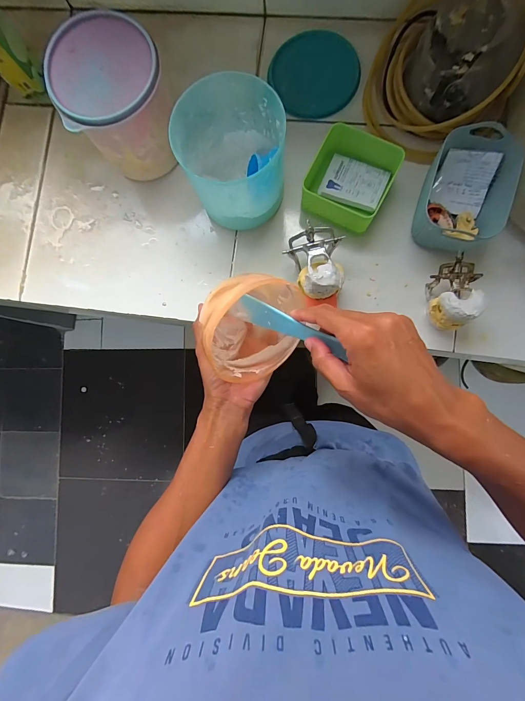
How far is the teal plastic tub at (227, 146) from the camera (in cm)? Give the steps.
Edge pixels: (229, 71), (229, 229)
Physical span ≈ 25.7 cm
Span in pixels = 229 − 71 = 158 px
Focal length ≈ 310 px
Distance = focal length × physical span / span in pixels = 310 × 25.7 / 158 = 50.4 cm
